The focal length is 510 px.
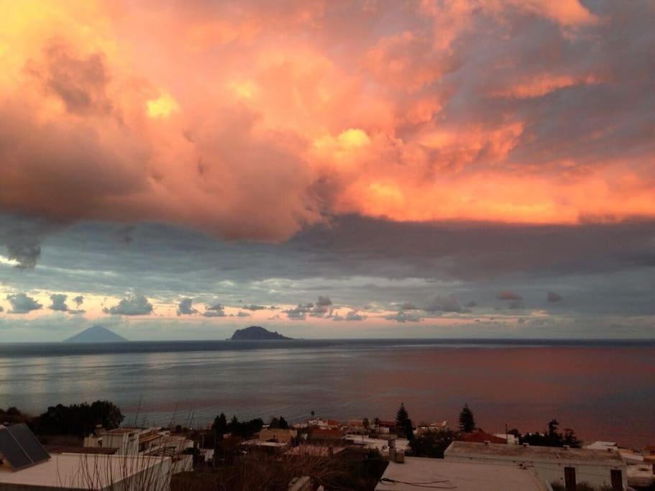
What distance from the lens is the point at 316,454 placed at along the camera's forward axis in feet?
26.5

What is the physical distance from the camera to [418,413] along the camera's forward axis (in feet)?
165

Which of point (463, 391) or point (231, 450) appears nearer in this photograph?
point (231, 450)

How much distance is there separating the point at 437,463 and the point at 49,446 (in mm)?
9727

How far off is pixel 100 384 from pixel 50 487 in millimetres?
71841

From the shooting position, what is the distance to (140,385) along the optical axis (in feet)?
233

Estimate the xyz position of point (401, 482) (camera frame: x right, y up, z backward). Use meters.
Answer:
(1.28, -4.08, -8.78)

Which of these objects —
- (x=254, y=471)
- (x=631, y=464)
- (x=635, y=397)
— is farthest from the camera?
(x=635, y=397)

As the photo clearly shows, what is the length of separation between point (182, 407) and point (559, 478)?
42.4m

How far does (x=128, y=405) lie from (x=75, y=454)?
4342 centimetres

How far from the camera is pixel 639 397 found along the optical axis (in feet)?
205

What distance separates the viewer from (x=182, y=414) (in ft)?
152

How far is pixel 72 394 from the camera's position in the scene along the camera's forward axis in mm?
60062

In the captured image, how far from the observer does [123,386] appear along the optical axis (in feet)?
227

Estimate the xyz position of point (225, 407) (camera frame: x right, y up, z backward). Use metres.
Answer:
(-10.33, -16.36, -51.47)

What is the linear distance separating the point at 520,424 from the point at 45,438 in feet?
123

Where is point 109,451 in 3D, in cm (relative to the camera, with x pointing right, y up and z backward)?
(-471, -446, -1101)

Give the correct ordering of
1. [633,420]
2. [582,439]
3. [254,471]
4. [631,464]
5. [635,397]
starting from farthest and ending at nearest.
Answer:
[635,397], [633,420], [582,439], [631,464], [254,471]

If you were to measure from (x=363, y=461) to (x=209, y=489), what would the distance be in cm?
843

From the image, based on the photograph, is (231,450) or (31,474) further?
(231,450)

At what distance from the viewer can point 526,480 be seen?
9102mm

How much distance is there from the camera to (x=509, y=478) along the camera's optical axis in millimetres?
9188

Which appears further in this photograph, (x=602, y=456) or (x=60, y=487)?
(x=602, y=456)
